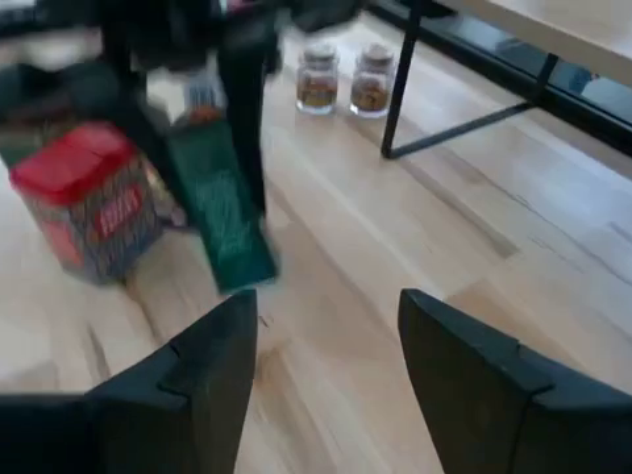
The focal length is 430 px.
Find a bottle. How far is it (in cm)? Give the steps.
Position in the image: (319, 59)
Endpoints: (298, 79), (337, 79)
Span in pixels = 337 - 298 = 39 px
Real span ≈ 3.9 cm
Depth = focal length × real span / span in pixels = 430 × 3.9 / 39 = 43.0 cm
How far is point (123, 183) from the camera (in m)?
0.254
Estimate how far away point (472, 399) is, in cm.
7.6
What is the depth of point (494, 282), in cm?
29.1
